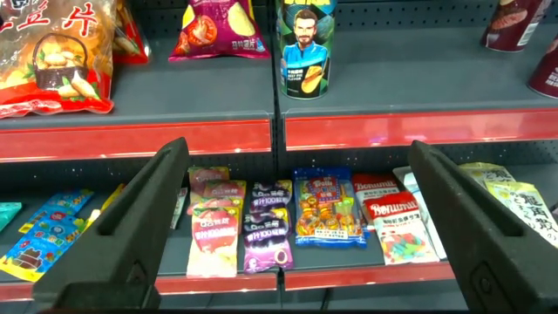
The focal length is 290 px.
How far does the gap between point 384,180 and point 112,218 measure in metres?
0.784

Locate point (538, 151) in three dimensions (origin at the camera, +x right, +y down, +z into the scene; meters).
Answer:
(0.773, -0.040, 0.855)

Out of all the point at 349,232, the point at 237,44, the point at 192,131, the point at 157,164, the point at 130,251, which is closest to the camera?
the point at 130,251

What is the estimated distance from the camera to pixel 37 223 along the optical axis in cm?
71.9

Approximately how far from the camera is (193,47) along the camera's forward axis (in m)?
0.461

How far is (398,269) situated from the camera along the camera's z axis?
24.89 inches

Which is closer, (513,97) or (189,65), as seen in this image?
(513,97)

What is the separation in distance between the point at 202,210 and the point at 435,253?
1.814 feet

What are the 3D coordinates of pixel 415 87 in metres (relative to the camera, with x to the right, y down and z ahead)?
(0.182, -0.104, 0.383)

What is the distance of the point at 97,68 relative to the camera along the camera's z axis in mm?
369

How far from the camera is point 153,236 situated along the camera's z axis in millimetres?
88

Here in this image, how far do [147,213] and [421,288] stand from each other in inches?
44.99

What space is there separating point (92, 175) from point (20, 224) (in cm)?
21.5

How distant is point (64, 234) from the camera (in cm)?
70.2

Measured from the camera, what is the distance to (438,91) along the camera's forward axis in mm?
375

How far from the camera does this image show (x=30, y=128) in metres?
0.346

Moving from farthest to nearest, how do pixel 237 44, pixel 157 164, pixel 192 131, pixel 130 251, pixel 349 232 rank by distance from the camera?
pixel 349 232 → pixel 237 44 → pixel 192 131 → pixel 157 164 → pixel 130 251

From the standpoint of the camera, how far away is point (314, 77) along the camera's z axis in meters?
0.352

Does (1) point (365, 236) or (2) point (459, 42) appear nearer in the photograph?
(2) point (459, 42)

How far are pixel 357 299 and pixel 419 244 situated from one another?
0.433m

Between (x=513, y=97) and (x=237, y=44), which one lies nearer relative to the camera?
(x=513, y=97)

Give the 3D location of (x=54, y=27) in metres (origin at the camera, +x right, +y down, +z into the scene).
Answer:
(-0.294, -0.177, 0.361)

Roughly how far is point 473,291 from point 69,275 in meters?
0.108
